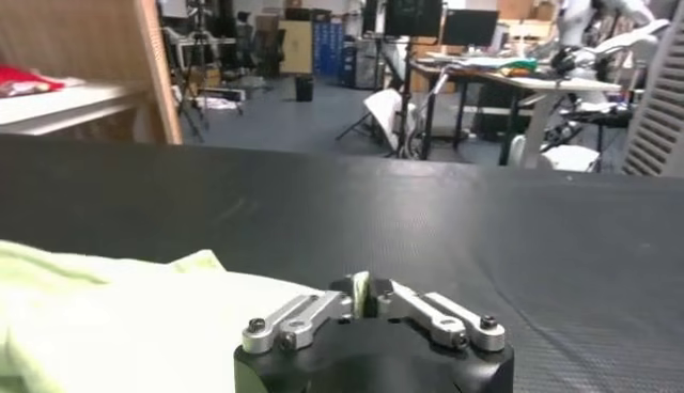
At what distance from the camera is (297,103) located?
191.53 inches

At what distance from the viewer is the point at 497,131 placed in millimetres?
3620

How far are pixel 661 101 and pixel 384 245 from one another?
3.693 ft

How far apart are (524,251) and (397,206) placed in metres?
0.118

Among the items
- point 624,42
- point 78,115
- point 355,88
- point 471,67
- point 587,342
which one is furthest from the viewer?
point 355,88

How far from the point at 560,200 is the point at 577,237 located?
7.7 cm

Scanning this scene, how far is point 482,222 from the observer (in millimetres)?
321

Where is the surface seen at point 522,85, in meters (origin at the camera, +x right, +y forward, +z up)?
(0.629, 1.231, 0.410)

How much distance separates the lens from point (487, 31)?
3.330 m

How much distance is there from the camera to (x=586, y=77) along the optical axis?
2.066 meters

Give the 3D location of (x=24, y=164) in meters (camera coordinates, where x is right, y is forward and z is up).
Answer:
(-0.379, 0.412, 0.044)

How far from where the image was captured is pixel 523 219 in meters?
0.327

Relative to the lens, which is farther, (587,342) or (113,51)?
(113,51)

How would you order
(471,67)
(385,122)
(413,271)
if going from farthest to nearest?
(385,122), (471,67), (413,271)

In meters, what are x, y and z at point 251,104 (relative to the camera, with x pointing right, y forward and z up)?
(-1.239, 4.708, 1.315)

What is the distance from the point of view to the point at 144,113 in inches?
42.18

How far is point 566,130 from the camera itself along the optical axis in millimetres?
1652

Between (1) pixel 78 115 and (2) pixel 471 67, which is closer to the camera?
(1) pixel 78 115

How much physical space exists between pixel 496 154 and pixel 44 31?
118.85 inches

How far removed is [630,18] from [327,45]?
19.559ft

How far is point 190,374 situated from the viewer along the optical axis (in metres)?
0.167

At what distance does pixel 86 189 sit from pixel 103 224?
3.56 inches

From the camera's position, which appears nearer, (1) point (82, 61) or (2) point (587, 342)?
(2) point (587, 342)
